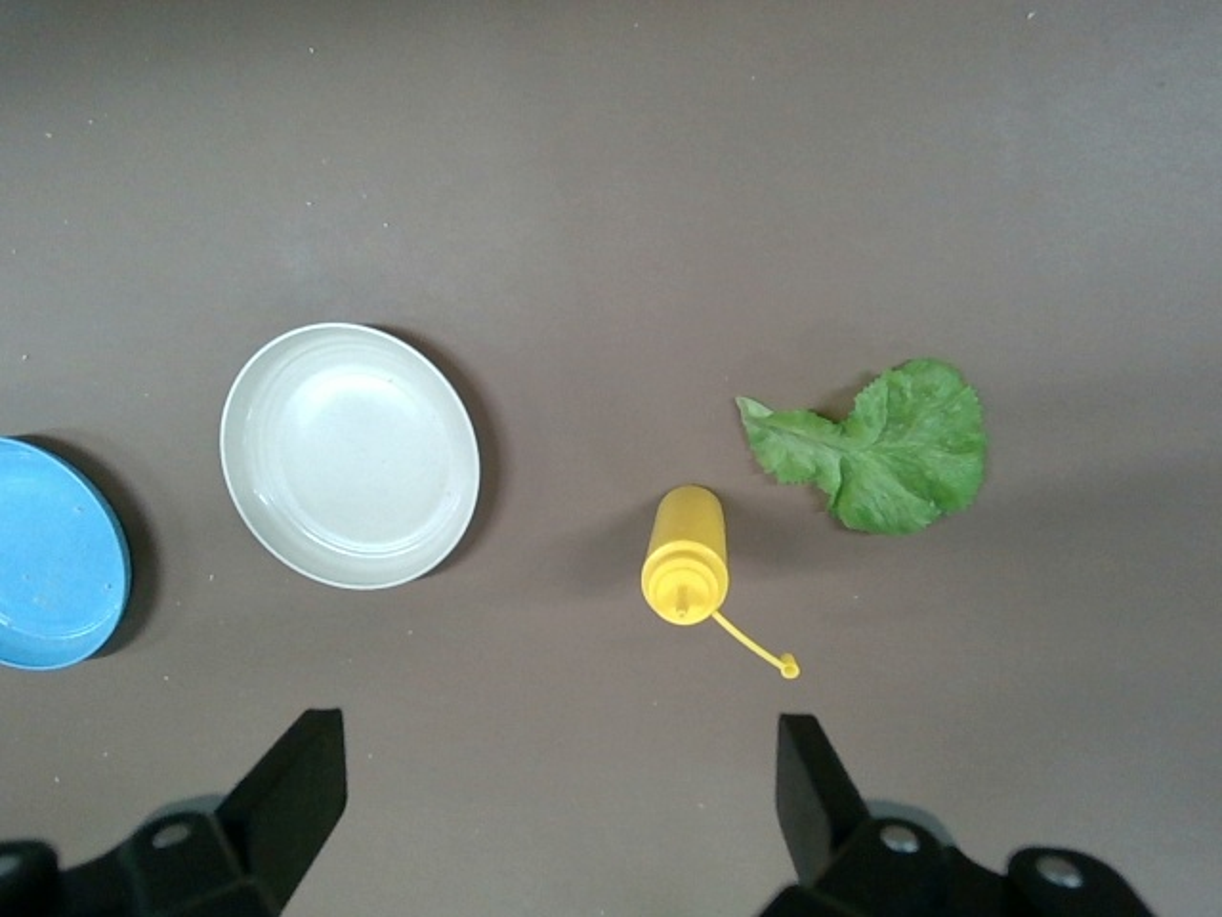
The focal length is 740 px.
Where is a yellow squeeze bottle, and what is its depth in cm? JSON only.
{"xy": [686, 554], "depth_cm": 39.7}
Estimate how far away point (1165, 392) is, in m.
0.476
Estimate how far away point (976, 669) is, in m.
0.533
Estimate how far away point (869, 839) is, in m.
0.105
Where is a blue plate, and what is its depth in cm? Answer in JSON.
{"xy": [48, 554], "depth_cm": 59.3}
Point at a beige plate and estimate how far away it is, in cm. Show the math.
Position in the image: (348, 457)
Edges: (350, 323), (350, 589)
Size in the image = 589 - 323 = 266 px
Actual size ~ 19.9 cm
Distance = focal length * actual size / size in the image = 740 * 19.9 / 266 = 55.4 cm
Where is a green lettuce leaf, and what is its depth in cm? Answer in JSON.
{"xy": [879, 449], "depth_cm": 49.7}
